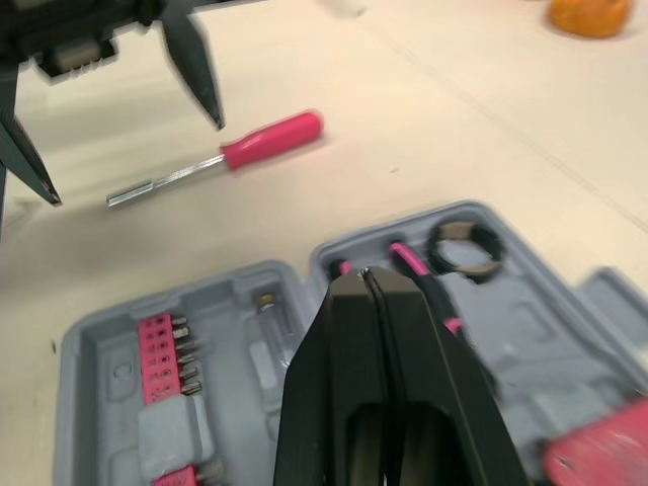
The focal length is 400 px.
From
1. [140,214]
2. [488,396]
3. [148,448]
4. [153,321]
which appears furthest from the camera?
[140,214]

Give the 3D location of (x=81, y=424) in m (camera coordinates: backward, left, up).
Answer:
(-0.170, 0.107, -0.078)

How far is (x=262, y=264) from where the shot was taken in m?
0.226

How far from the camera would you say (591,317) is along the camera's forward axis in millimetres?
202

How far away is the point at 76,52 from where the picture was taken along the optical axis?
0.188 meters

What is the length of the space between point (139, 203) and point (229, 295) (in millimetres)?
126

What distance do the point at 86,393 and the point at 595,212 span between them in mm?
335

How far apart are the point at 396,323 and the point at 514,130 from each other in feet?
1.156

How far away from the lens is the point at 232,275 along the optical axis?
0.221 metres

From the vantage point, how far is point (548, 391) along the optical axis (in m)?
0.184

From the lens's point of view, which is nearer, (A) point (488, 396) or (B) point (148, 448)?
(A) point (488, 396)

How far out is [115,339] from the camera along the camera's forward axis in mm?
212

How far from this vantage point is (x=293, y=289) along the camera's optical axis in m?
0.216

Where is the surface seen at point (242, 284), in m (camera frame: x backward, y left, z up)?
(-0.220, 0.047, -0.022)

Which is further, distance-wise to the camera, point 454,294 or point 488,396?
point 454,294

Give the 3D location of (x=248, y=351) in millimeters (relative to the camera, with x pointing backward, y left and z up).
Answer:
(-203, 40, -55)

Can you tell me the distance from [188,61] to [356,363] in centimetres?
16.6

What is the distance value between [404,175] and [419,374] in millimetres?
269

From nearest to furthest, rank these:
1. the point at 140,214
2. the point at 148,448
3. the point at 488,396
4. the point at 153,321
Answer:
the point at 488,396 → the point at 148,448 → the point at 153,321 → the point at 140,214

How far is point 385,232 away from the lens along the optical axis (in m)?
0.247

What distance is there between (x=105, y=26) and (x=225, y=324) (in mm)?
155

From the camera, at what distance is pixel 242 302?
220 mm

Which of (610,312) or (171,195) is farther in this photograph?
(171,195)
